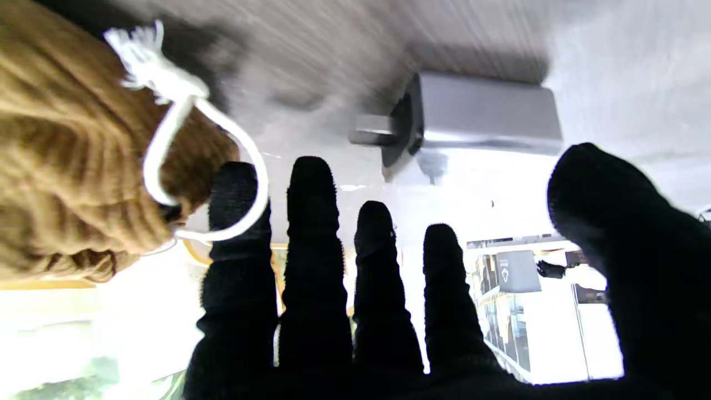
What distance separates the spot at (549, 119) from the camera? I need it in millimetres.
105 mm.

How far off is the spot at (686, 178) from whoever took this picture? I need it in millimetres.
272 mm.

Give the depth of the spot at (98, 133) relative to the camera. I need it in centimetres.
7.1 cm.

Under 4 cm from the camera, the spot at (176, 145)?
No.

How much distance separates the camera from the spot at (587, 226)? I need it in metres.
0.066 m.

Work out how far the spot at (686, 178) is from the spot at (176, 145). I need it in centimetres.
39.6 cm.

